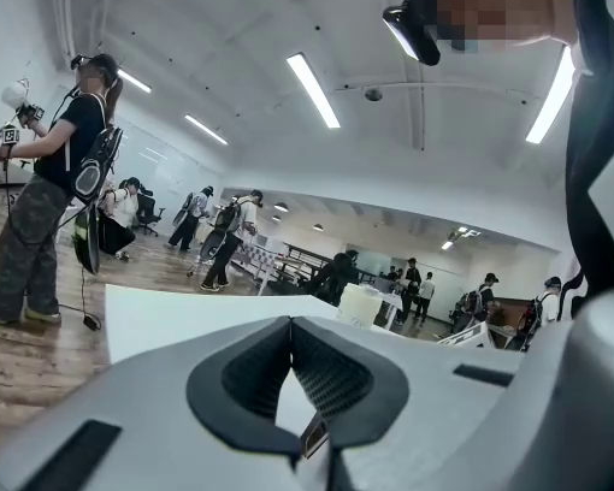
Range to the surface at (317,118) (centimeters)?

319.1cm

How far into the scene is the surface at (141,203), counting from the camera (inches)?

117.1in

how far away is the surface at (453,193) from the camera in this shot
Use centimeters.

248.4cm

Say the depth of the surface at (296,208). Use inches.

220.0in

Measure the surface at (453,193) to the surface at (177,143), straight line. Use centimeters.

609.1cm

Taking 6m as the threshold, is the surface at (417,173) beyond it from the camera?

no

